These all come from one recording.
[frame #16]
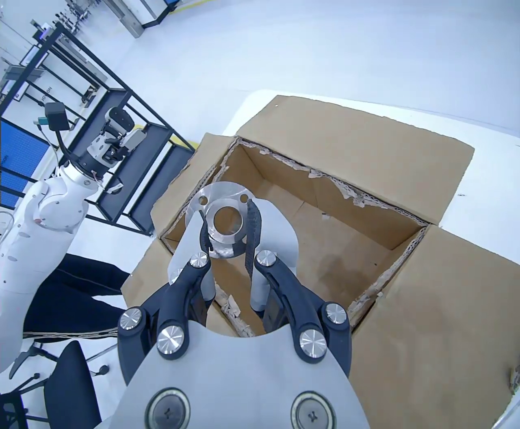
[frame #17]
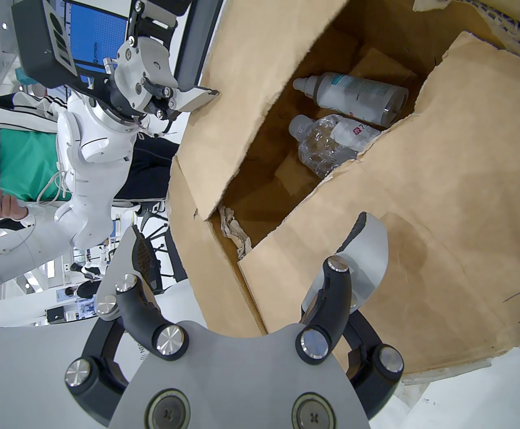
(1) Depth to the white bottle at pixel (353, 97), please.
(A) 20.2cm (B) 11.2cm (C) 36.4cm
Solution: A
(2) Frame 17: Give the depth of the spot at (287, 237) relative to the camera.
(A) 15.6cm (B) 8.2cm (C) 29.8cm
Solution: A
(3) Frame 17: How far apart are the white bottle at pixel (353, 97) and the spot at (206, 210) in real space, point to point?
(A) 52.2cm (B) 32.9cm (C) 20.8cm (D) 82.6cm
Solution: C
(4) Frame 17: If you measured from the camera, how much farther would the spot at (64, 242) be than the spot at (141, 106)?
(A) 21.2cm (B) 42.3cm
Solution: A
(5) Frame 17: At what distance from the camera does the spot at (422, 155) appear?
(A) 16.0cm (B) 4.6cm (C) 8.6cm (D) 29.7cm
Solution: C
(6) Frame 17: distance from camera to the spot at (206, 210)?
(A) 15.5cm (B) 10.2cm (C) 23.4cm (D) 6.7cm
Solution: C
